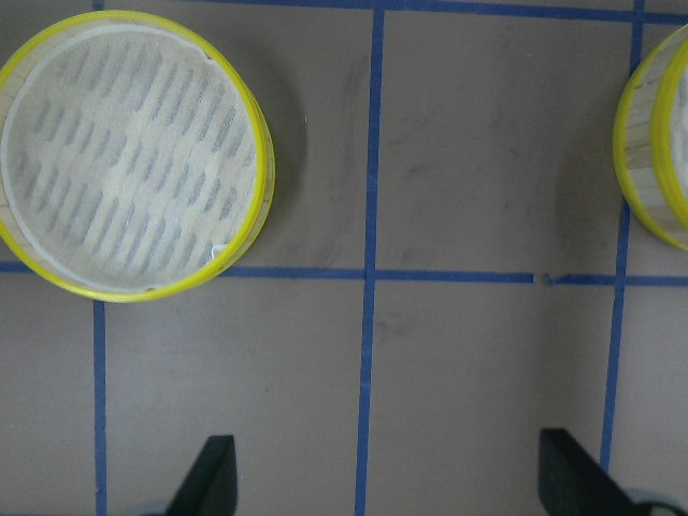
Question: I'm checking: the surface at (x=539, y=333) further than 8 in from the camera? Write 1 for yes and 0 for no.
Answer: 1

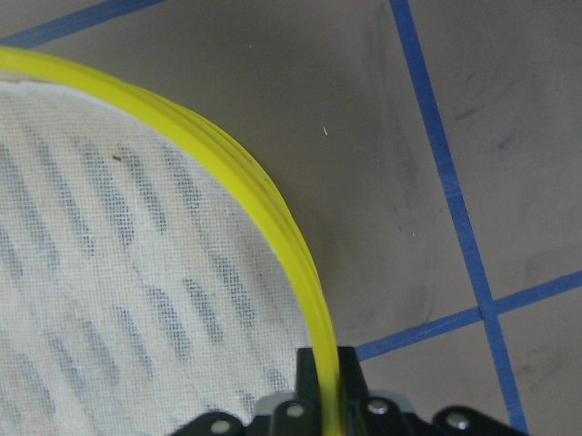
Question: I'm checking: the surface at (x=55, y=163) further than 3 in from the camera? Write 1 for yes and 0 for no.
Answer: 1

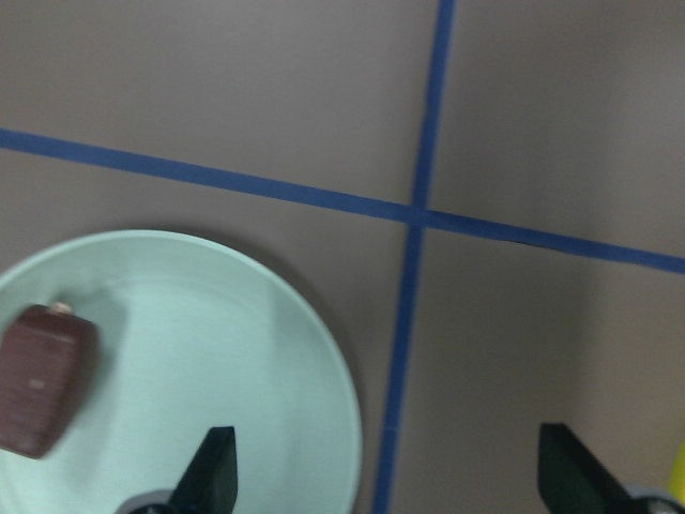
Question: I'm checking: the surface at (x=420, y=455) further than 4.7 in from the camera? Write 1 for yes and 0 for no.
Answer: 1

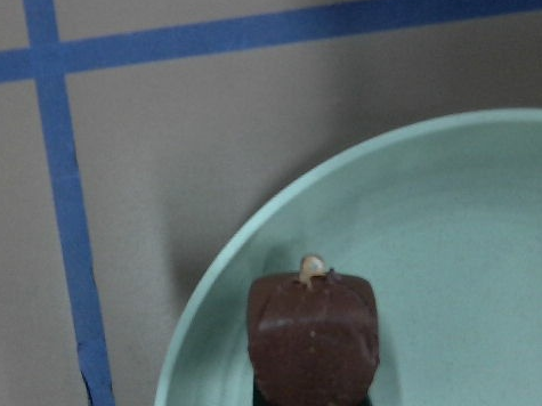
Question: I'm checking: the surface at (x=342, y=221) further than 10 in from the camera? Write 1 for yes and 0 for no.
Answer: 0

